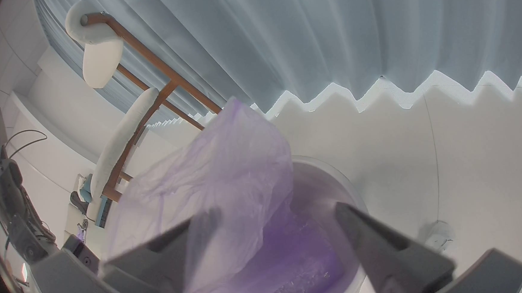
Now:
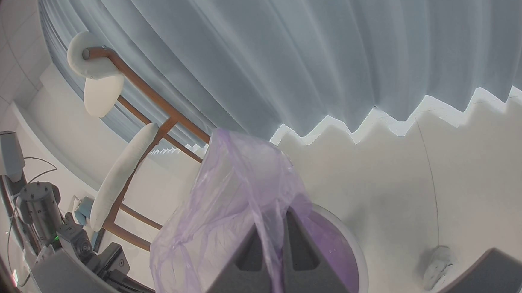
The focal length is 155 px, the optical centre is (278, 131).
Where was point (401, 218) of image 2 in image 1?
[402, 188]
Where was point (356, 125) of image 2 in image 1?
[361, 93]
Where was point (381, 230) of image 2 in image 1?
[381, 198]
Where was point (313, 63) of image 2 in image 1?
[320, 25]
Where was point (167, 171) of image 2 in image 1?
[169, 141]
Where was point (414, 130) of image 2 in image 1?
[420, 103]
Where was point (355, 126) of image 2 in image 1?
[360, 94]
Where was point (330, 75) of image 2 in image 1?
[338, 37]
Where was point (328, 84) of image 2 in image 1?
[335, 48]
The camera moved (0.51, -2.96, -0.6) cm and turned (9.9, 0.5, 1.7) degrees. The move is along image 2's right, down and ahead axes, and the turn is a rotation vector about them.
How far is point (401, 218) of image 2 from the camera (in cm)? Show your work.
Match in image 1: (402, 188)
Lens distortion: too large to triangulate
Estimated depth ~ 28.4 cm
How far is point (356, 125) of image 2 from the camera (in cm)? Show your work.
Match in image 1: (361, 93)
Lens distortion: too large to triangulate
Estimated depth ~ 46.2 cm
